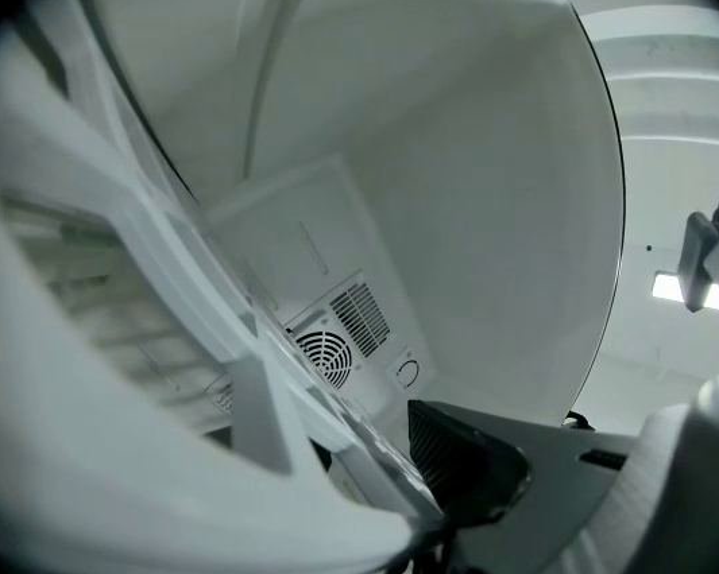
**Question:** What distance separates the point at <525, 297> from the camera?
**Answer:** 5.0 in

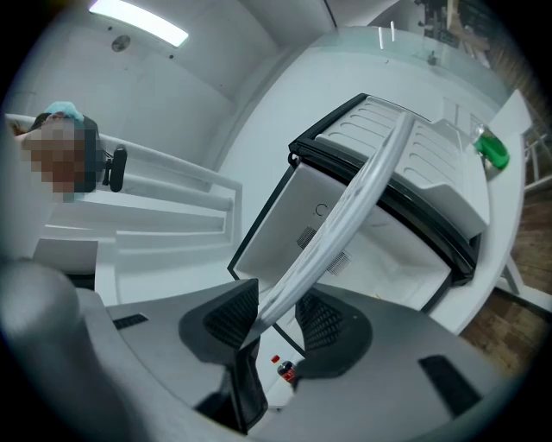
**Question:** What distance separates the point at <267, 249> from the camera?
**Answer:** 17.9 in

